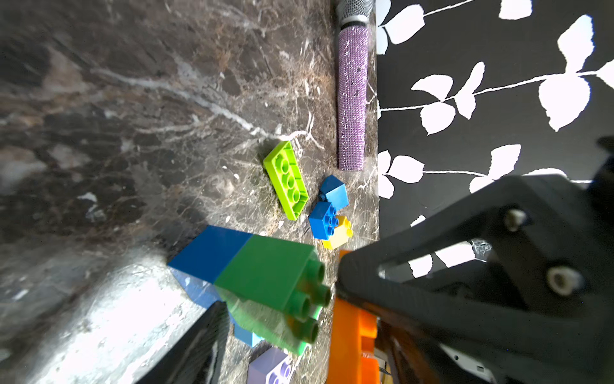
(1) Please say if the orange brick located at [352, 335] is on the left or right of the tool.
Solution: Right.
